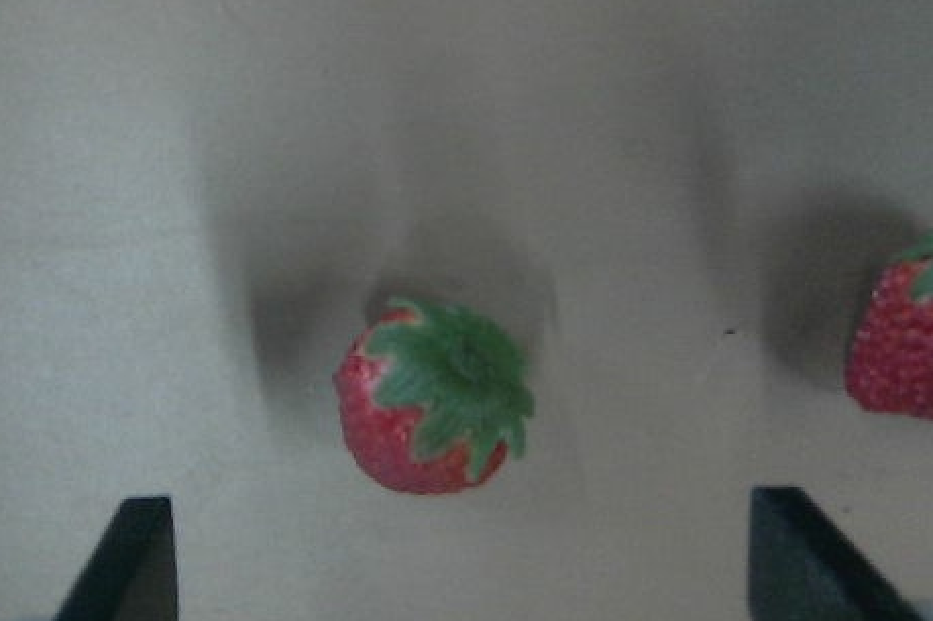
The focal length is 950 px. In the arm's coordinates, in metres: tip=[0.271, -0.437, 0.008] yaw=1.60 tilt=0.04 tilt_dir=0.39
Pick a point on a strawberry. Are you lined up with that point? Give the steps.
Strawberry: pixel (436, 404)
Going straight down, the gripper lands at: (447, 463)
Error right in the image: about -0.003 m
Error up in the image: about 0.023 m
Image right, in the arm's axes = (cos(yaw), sin(yaw)) = (cos(1.60), sin(1.60)) = (-0.029, 1.000)
Image up, in the arm's axes = (-sin(yaw), cos(yaw)) = (-1.000, -0.029)
Move = error right * image right + error up * image up = -0.003 * (-0.029, 1.000) + 0.023 * (-1.000, -0.029) = (-0.023, -0.004) m
Target = tip + move = (0.271, -0.437) + (-0.023, -0.004) = (0.248, -0.441) m
Distance to move = sqrt((-0.023)^2 + (-0.004)^2) = 0.023 m
Lined up (within 0.02 m)? 0.023 >= 0.02, so no
